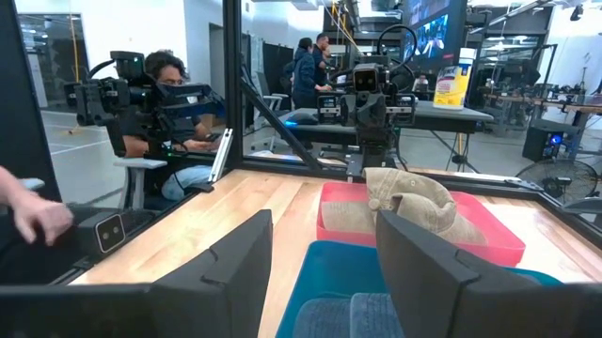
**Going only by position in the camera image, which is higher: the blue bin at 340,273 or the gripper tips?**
the gripper tips

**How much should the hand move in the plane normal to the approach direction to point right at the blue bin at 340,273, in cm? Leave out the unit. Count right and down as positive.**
(4, 19)

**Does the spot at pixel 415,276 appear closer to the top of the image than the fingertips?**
no

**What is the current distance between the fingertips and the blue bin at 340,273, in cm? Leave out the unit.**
28

